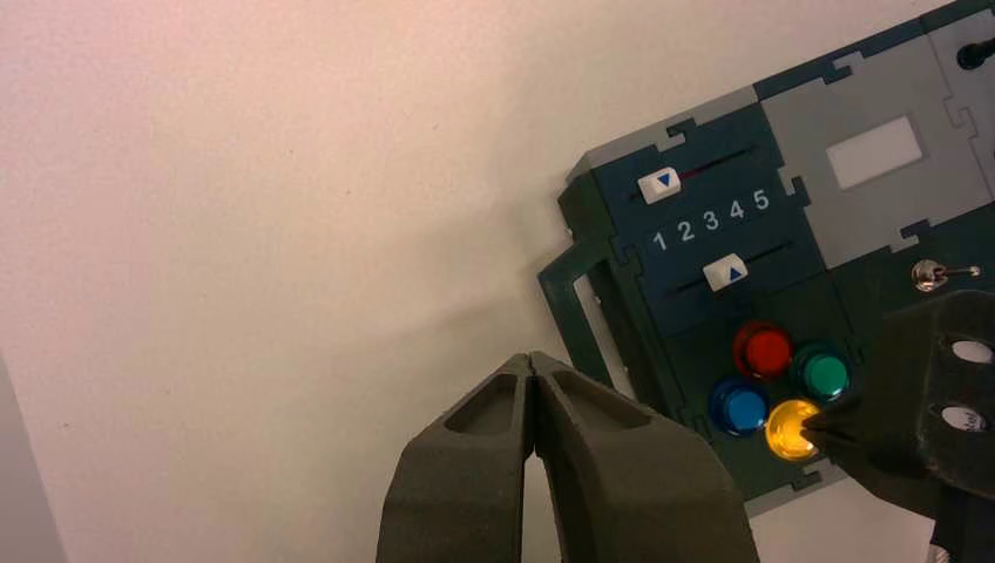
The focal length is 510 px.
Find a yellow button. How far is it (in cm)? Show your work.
Pixel: (789, 428)
Opposite edges: (792, 399), (792, 461)
Size in pixels = 461 - 399 = 62 px
True size ≈ 3.4 cm
Depth = focal length * true size / size in pixels = 510 * 3.4 / 62 = 28.0 cm
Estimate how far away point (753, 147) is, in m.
0.28
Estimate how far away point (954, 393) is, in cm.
11.4
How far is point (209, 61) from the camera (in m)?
0.36
